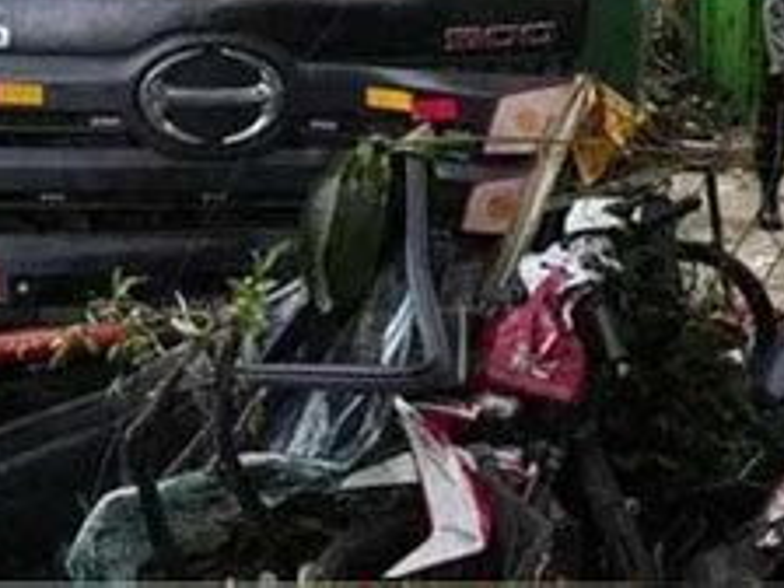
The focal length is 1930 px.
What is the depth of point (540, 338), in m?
3.504
